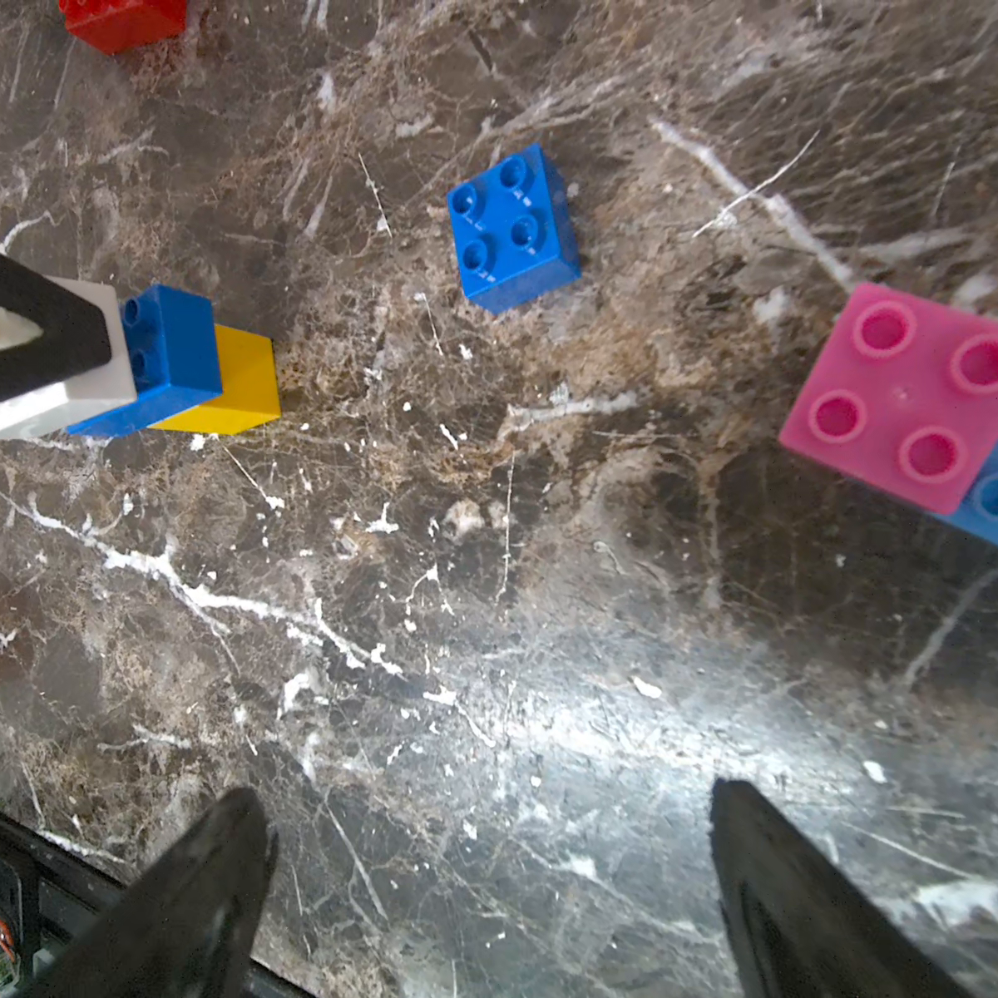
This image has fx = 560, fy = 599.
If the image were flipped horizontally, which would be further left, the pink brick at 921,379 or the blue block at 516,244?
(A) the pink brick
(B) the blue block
A
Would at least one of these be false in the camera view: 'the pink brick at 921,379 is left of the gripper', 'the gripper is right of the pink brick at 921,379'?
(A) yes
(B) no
A
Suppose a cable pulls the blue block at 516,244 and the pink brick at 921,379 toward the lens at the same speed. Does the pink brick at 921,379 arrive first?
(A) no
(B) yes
B
